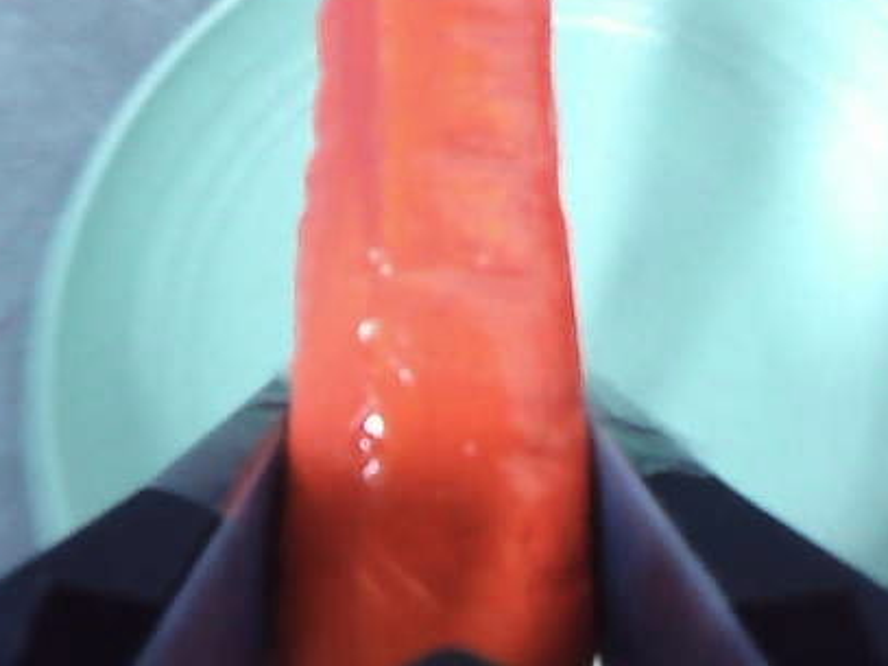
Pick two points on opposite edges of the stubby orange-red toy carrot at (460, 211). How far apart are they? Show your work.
Real size ≈ 2.9 cm
Edges: (306, 211), (561, 211)
Apparent size = 561 - 306 = 255 px
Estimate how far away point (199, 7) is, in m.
0.27
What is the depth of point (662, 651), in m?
0.08
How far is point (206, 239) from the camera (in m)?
0.24
